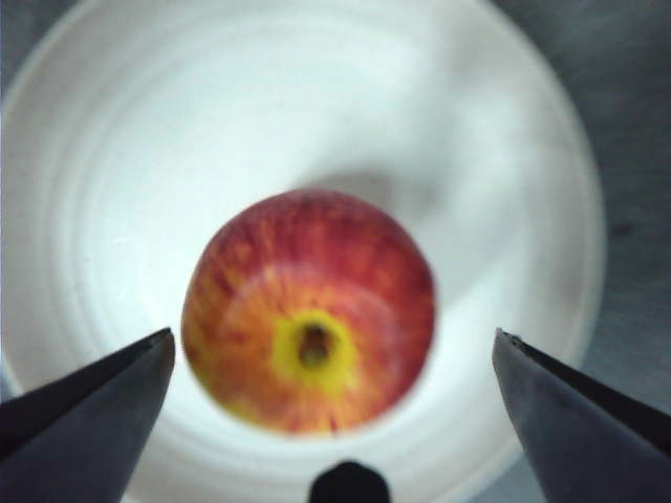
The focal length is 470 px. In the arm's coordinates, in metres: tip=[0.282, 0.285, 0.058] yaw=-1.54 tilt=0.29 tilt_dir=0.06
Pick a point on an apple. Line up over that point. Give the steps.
Apple: pixel (310, 310)
Going straight down, the gripper lands at: (343, 341)
Gap right in the image ≈ -0.008 m
Gap up in the image ≈ 0.012 m
Image right, in the arm's axes = (cos(yaw), sin(yaw)) = (cos(-1.54), sin(-1.54)) = (0.031, -1.000)
Image up, in the arm's axes = (-sin(yaw), cos(yaw)) = (1.000, 0.031)
Move = gap right · image right + gap up · image up = -0.008 · (0.031, -1.000) + 0.012 · (1.000, 0.031) = (0.012, 0.008) m
Goal = tip + move = (0.282, 0.285) + (0.012, 0.008) = (0.294, 0.293) m
Length of the move = √(0.012² + 0.008²) = 0.014 m
Lined up already (within 0.02 m)? 0.014 < 0.02, so yes
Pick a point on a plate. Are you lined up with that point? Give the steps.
Plate: pixel (315, 94)
Going straight down, the gripper lands at: (343, 341)
Gap right in the image ≈ -0.012 m
Gap up in the image ≈ 0.078 m
Image right, in the arm's axes = (cos(yaw), sin(yaw)) = (cos(-1.54), sin(-1.54)) = (0.031, -1.000)
Image up, in the arm's axes = (-sin(yaw), cos(yaw)) = (1.000, 0.031)
Move = gap right · image right + gap up · image up = -0.012 · (0.031, -1.000) + 0.078 · (1.000, 0.031) = (0.078, 0.014) m
Goal = tip + move = (0.282, 0.285) + (0.078, 0.014) = (0.360, 0.299) m
Length of the move = √(0.078² + 0.014²) = 0.079 m
Lined up (within 0.02 m)? 0.079 ≥ 0.02, so no
